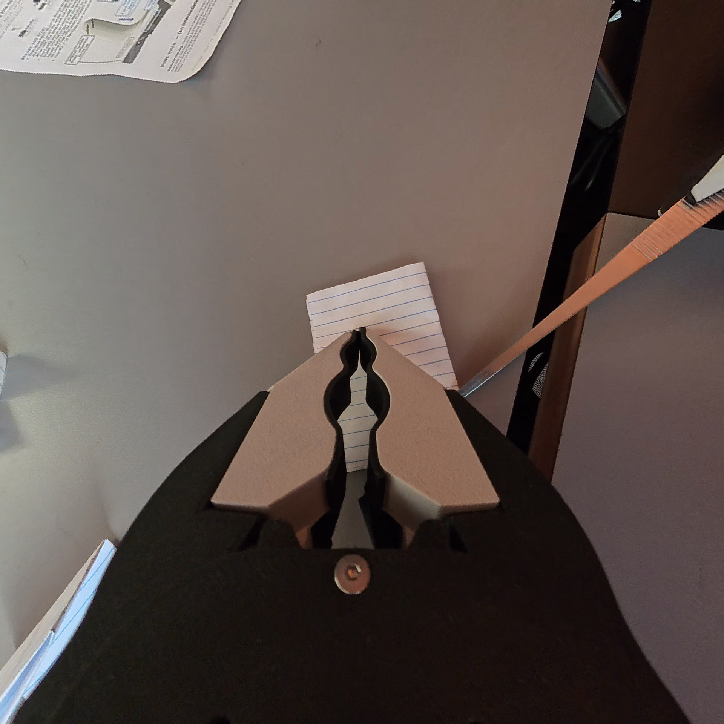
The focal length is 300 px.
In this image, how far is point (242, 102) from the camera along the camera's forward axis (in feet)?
0.694

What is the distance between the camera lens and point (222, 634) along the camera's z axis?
44 mm

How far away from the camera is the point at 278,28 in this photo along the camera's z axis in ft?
0.737

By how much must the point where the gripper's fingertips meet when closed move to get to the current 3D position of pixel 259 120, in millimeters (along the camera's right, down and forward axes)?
(-68, -148, 52)

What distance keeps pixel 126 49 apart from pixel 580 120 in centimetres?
34.1

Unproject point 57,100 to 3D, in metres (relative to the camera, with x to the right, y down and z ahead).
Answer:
(-0.244, -0.209, 0.243)

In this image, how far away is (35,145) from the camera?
23.4 cm

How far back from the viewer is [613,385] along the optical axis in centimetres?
13.2

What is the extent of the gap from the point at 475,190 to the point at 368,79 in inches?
4.42

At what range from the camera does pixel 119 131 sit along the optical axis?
22.3 cm

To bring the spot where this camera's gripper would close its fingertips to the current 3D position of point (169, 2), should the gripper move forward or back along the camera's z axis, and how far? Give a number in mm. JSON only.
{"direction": "forward", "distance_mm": 101}

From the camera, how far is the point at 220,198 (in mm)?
193

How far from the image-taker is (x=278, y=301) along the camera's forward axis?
16.9 centimetres

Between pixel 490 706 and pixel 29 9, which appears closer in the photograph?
pixel 490 706

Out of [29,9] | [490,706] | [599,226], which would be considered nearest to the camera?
[490,706]

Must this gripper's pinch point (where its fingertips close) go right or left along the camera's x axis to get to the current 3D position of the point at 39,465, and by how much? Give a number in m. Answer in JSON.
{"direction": "left", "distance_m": 0.175}

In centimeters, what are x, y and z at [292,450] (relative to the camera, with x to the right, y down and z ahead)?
(-1.8, 2.2, 7.6)

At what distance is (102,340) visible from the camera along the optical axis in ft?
0.589

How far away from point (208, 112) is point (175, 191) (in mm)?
66

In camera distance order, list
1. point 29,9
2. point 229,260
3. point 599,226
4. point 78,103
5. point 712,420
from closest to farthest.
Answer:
point 712,420 < point 599,226 < point 229,260 < point 78,103 < point 29,9

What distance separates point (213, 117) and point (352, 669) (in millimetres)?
291

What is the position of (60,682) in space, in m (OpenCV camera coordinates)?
(-0.042, 0.045, 0.043)

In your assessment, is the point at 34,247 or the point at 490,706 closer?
the point at 490,706

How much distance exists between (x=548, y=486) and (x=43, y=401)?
0.249 m

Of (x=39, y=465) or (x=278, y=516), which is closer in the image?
(x=278, y=516)

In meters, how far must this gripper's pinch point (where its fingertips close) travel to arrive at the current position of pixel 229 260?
0.095

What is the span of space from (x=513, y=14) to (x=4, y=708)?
41.8cm
